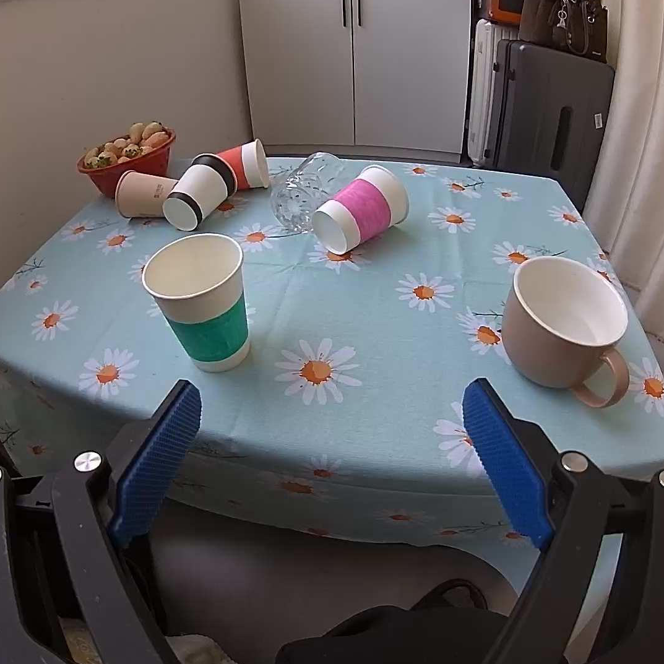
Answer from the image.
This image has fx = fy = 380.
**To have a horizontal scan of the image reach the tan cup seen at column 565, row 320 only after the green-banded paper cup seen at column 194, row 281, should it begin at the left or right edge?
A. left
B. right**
A

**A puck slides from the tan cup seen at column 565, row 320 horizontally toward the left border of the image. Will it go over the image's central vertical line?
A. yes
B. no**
A

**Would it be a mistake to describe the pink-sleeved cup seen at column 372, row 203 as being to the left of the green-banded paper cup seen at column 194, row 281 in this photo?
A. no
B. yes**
B

